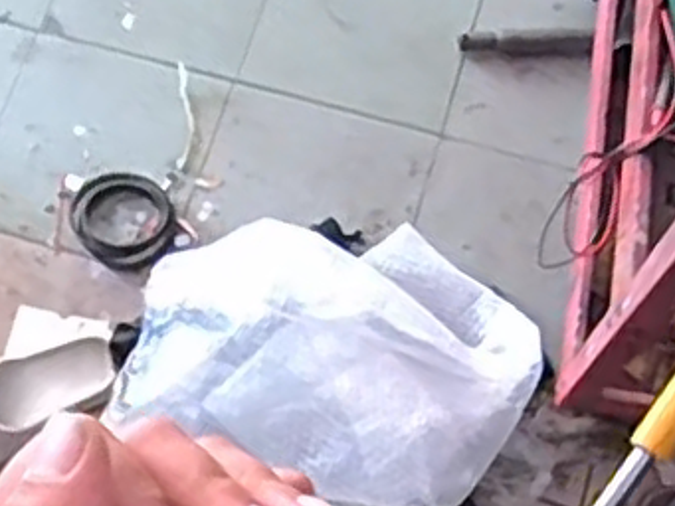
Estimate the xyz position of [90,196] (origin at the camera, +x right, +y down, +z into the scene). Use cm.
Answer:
(-33.0, -7.5, 152.1)

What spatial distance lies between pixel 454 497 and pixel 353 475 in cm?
13.6

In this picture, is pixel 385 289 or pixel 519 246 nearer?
pixel 385 289

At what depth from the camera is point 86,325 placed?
1.491 m

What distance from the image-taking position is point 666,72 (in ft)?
3.323

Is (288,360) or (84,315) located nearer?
(288,360)

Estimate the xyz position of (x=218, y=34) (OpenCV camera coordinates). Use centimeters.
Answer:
(-16.8, -31.0, 160.9)

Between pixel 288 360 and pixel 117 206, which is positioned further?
pixel 117 206

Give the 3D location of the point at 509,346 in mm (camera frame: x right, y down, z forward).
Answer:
(213, 116, 1392)

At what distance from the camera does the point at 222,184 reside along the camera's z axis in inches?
61.11

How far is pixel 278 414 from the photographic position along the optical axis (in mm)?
1269

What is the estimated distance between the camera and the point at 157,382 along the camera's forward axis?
1.305m

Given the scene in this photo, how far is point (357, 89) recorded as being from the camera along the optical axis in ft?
5.160

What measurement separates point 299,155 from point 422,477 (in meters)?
0.501

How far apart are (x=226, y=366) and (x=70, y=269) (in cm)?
35.9

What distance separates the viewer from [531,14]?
161.0 centimetres

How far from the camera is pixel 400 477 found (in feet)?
4.183

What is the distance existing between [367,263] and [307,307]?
10.4 cm

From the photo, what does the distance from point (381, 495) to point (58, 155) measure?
66.9cm

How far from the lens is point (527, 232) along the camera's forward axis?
1.506 m

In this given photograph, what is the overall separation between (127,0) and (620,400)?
2.959 feet
